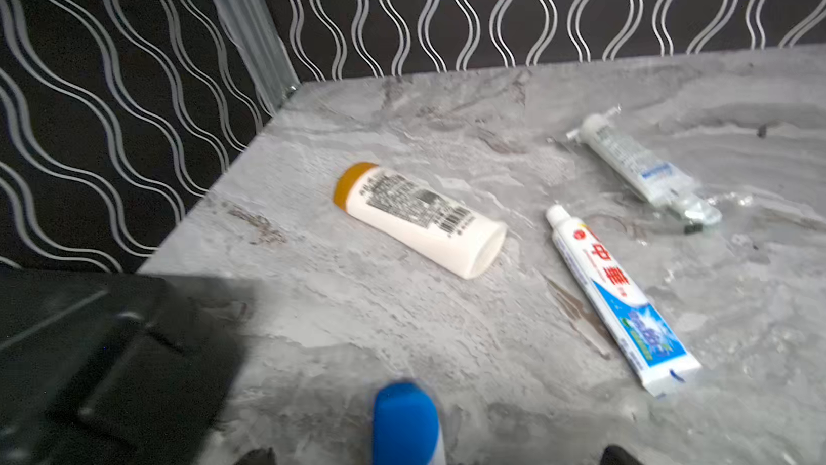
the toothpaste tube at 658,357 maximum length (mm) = 104
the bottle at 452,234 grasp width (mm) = 35
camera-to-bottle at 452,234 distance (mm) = 184
